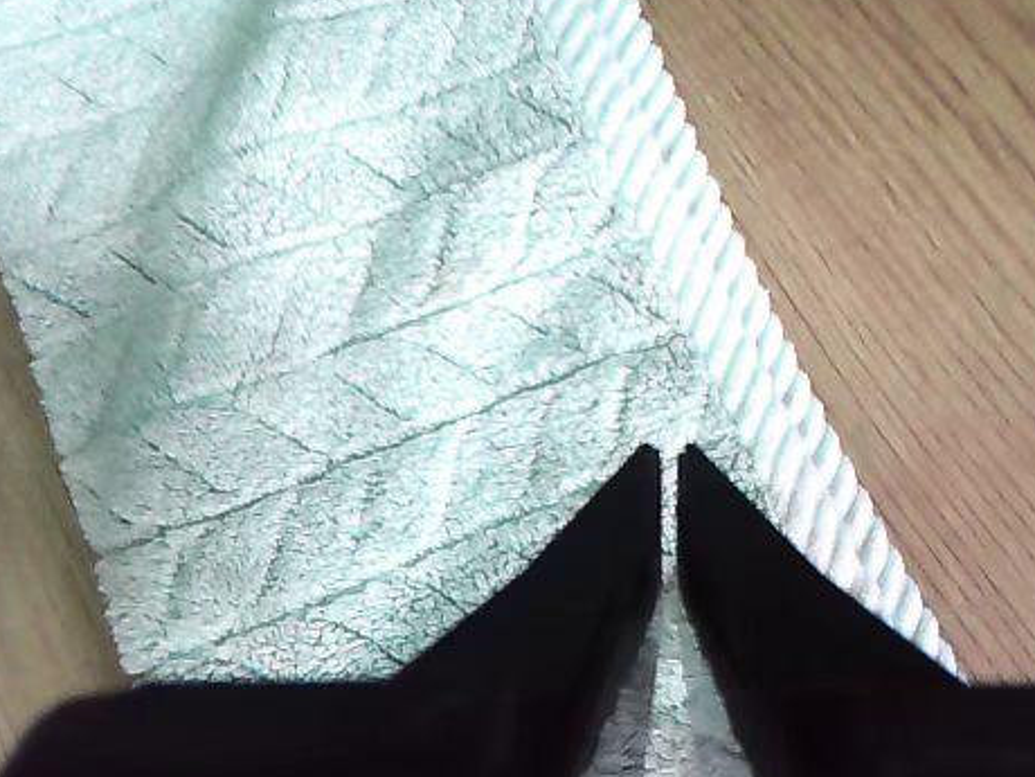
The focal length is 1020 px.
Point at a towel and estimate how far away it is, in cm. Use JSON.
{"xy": [302, 167], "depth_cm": 20.4}
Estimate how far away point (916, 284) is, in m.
0.200
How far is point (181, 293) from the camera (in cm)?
20.2
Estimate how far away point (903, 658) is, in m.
0.081
